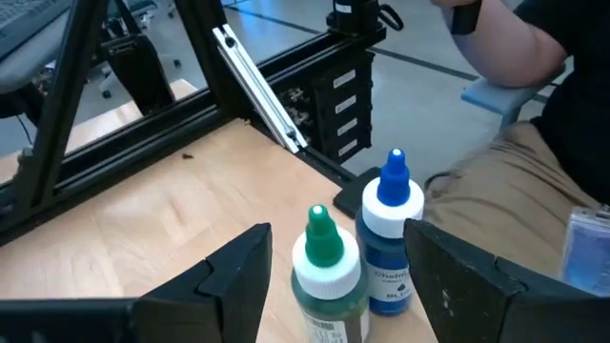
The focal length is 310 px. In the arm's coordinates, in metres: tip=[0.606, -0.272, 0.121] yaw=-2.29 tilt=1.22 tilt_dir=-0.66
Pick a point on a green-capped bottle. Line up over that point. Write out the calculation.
Green-capped bottle: pixel (324, 272)
Going straight down, the gripper lands at: (336, 228)
Gap right in the image ≈ -0.006 m
Gap up in the image ≈ -0.008 m
Image right, in the arm's axes = (cos(yaw), sin(yaw)) = (cos(-2.29), sin(-2.29)) = (-0.659, -0.752)
Image up, in the arm's axes = (-sin(yaw), cos(yaw)) = (0.752, -0.659)
Move = gap right * image right + gap up * image up = -0.006 * (-0.659, -0.752) + (-0.008) * (0.752, -0.659) = (-0.002, 0.010) m
New position = tip + move = (0.606, -0.272) + (-0.002, 0.010) = (0.604, -0.262) m
Distance to move = sqrt((-0.002)^2 + 0.010^2) = 0.010 m
Lined up before the move (within 0.02 m)? 0.010 < 0.02, so yes
